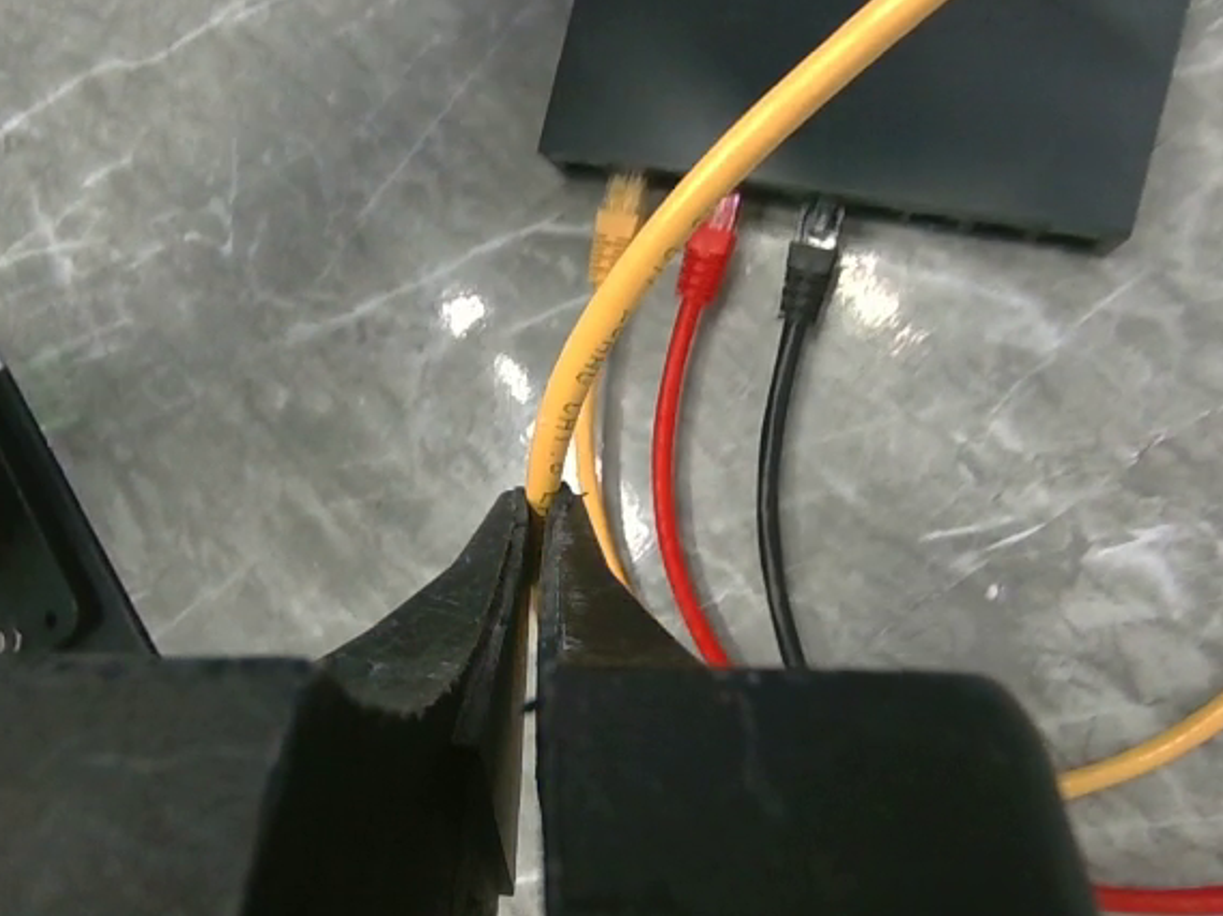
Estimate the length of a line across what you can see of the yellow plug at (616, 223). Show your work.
Actual size: about 3.5 cm
Opposite edges: (594, 284), (634, 176)
Apparent size = sqrt((634 - 594)^2 + (284 - 176)^2) = 115 px
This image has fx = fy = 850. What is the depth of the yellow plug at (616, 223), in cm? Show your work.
Depth = focal length * actual size / apparent size = 850 * 3.5 / 115 = 25.9 cm
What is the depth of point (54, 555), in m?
0.329
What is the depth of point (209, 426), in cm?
32.1
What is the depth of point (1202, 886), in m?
0.210
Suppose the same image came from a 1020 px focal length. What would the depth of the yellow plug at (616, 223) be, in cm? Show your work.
Depth = focal length * actual size / apparent size = 1020 * 3.5 / 115 = 31.0 cm
